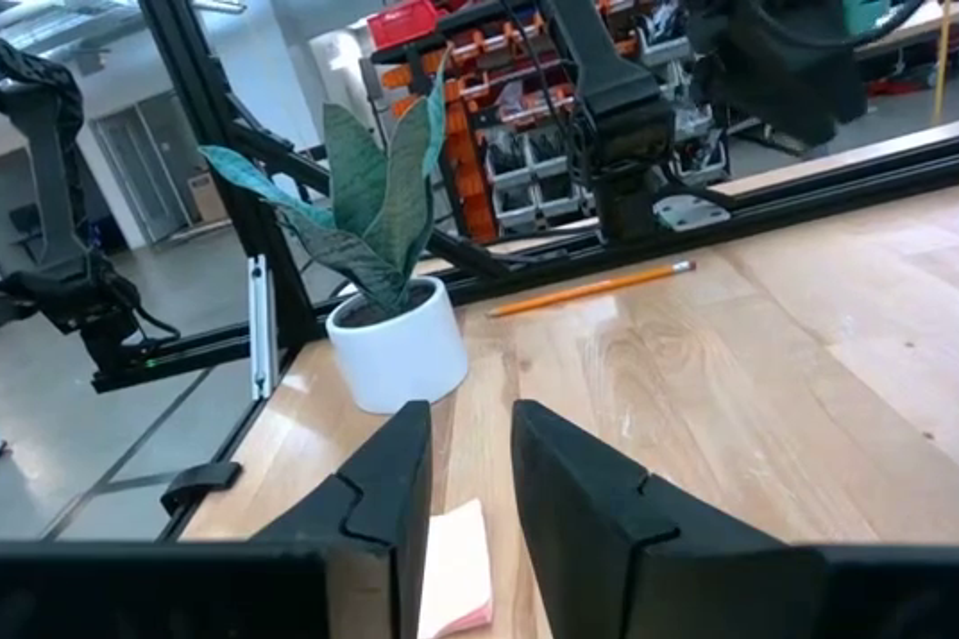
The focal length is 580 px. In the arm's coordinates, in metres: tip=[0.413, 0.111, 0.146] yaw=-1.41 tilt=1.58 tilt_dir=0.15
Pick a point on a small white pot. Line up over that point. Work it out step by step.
Small white pot: pixel (403, 360)
Where the gripper would land: below the image
Error right in the image ≈ -0.052 m
Error up in the image ≈ 0.292 m
Image right, in the arm's axes = (cos(yaw), sin(yaw)) = (cos(-1.41), sin(-1.41)) = (0.160, -0.987)
Image up, in the arm's axes = (-sin(yaw), cos(yaw)) = (0.987, 0.160)
Move = error right × image right + error up × image up = -0.052 × (0.160, -0.987) + 0.292 × (0.987, 0.160) = (0.280, 0.098) m
Target = tip + move = (0.413, 0.111) + (0.280, 0.098) = (0.693, 0.209) m
Length of the move = √(0.280² + 0.098²) = 0.297 m
Lined up already (within 0.02 m)? 0.297 ≥ 0.02, so no
